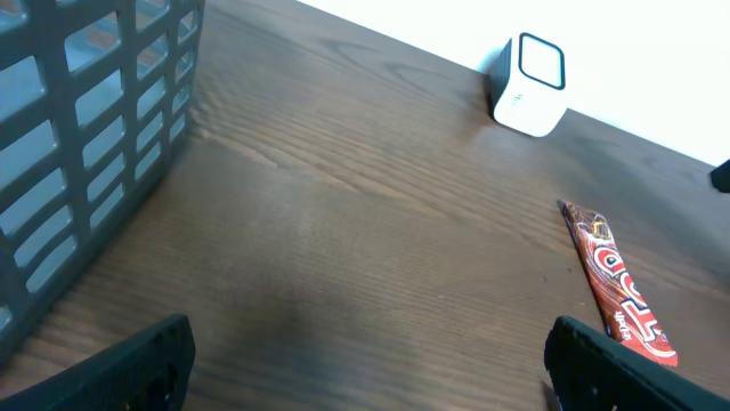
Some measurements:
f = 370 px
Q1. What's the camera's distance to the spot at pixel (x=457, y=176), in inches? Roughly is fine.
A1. 15 in

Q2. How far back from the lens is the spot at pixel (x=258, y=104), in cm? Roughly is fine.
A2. 35 cm

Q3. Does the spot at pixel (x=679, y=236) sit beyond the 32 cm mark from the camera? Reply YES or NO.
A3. YES

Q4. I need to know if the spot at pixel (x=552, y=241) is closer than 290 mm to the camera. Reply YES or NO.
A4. NO

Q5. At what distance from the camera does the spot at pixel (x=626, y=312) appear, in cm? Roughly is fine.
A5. 32 cm

